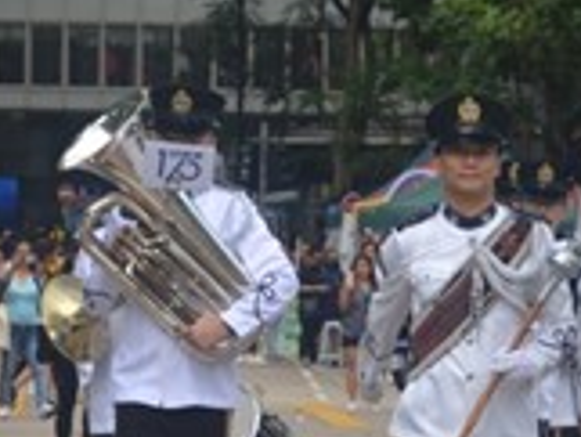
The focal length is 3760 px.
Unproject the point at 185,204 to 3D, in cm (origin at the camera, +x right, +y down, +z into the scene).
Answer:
(-38, -5, 1383)

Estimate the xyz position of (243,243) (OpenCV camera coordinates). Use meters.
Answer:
(-0.17, 0.09, 13.87)

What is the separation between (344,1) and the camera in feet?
218

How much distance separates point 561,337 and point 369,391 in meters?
0.73

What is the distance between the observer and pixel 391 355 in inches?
502

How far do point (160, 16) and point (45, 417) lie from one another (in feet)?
131

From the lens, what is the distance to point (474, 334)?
1252 cm

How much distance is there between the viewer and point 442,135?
40.9 ft

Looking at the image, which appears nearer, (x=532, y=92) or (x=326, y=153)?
(x=532, y=92)

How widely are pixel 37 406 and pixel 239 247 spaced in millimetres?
28033

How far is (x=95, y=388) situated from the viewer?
46.6 feet

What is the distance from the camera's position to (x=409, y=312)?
1257 centimetres

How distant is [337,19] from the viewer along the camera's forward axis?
226 ft

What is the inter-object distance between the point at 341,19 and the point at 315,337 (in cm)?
1160

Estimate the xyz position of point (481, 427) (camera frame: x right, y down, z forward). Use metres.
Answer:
(0.63, 0.69, 12.45)

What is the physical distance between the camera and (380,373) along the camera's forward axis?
12.7 meters

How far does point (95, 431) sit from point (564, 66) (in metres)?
33.3

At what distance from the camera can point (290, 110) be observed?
69994 millimetres

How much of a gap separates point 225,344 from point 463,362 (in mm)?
1395
